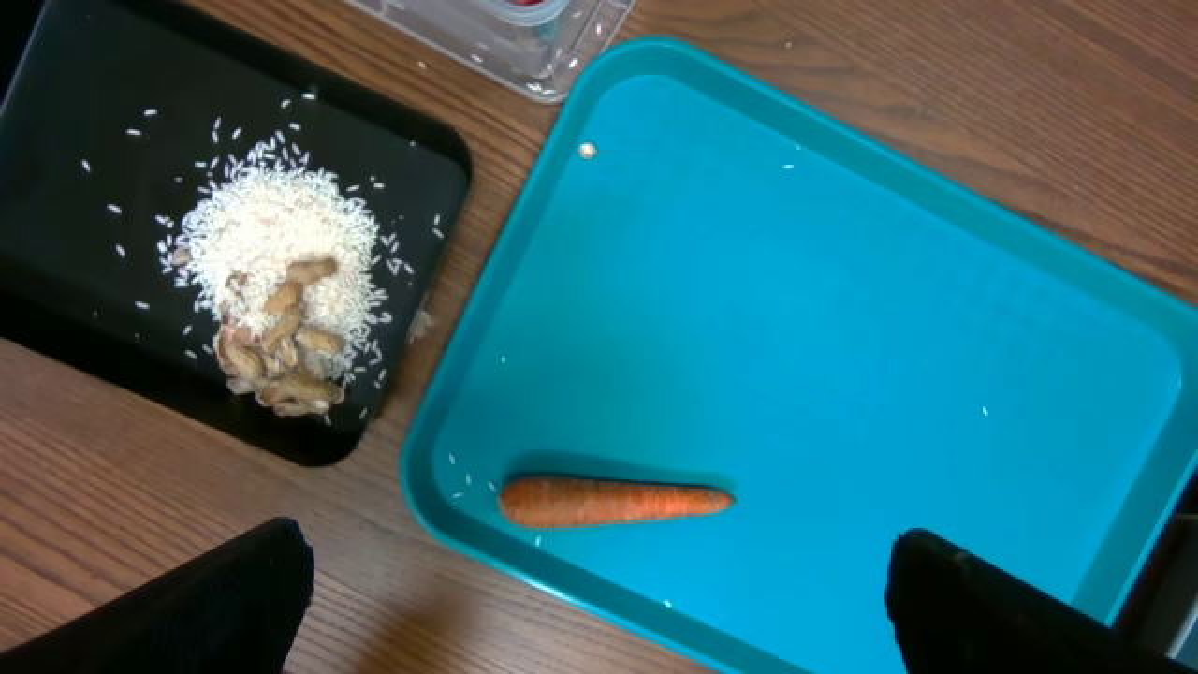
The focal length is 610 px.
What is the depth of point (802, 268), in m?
0.35
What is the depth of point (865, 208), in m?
0.34
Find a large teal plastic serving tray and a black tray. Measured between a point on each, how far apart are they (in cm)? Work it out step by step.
Large teal plastic serving tray: at (772, 324), depth ≈ 34.7 cm
Black tray: at (126, 57), depth ≈ 32.6 cm
Difference across the image ≈ 38.3 cm
Depth difference = 34.7 − 32.6 = 2.1 cm
Total distance = √(difference across the image² + depth difference²) = √(38.3² + 2.1²) = 38.4 cm
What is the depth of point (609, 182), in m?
0.34
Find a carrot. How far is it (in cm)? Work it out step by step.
Location: (547, 502)
Edges: (500, 501), (730, 501)
Apparent span = 730 − 500 = 230 px
True span ≈ 12.7 cm
Depth = focal length × true span ÷ apparent span = 610 × 12.7 ÷ 230 = 33.7 cm
